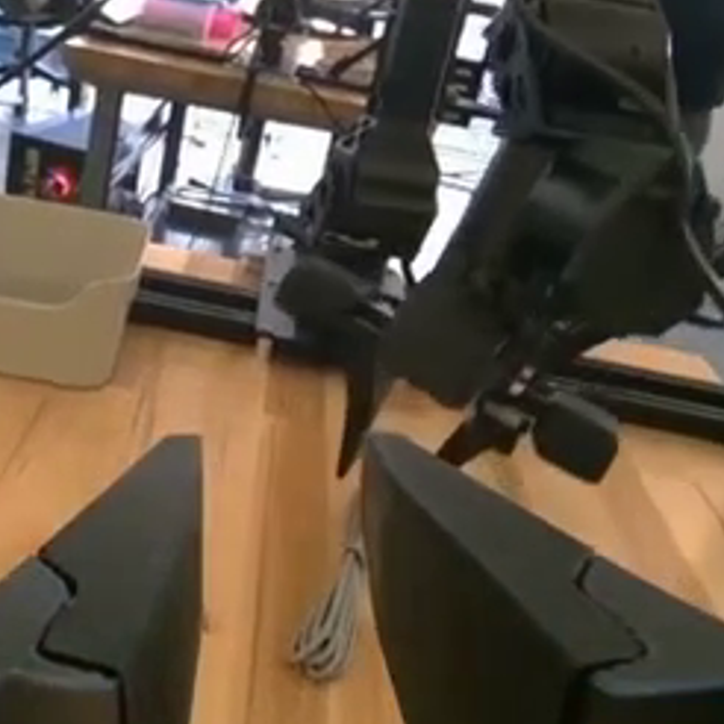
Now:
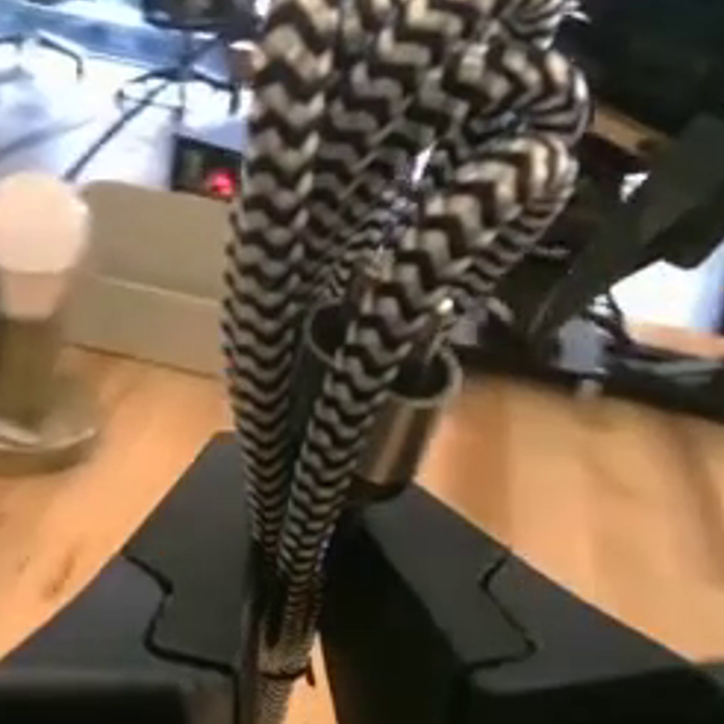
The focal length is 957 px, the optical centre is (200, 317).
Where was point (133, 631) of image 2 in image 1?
on the gripper
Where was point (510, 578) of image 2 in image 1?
on the gripper
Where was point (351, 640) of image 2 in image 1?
on the gripper
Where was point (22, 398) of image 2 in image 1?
out of view
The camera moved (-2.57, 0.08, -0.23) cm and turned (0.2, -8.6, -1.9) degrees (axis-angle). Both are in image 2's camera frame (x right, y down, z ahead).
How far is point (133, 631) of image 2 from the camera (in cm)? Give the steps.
In image 1: it moves with the camera, so can't triangulate
Depth ~ 6.3 cm
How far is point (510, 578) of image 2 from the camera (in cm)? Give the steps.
In image 1: it moves with the camera, so can't triangulate
Depth ~ 7.0 cm
